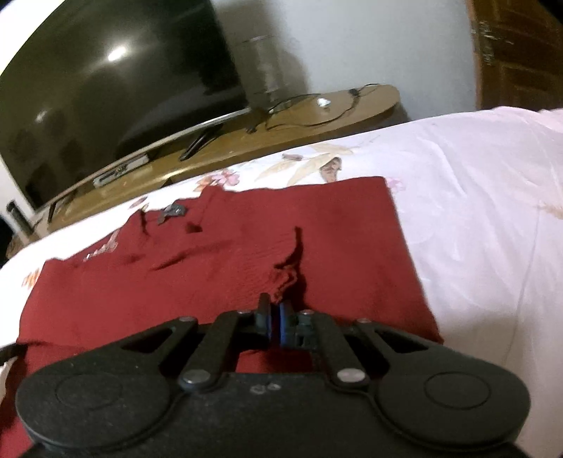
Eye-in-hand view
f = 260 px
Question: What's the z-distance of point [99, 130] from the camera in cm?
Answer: 70.3 centimetres.

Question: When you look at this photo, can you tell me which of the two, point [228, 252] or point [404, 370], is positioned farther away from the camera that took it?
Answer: Point [228, 252].

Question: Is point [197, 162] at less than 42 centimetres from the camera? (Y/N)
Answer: N.

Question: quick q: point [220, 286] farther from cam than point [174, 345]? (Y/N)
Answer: Y.

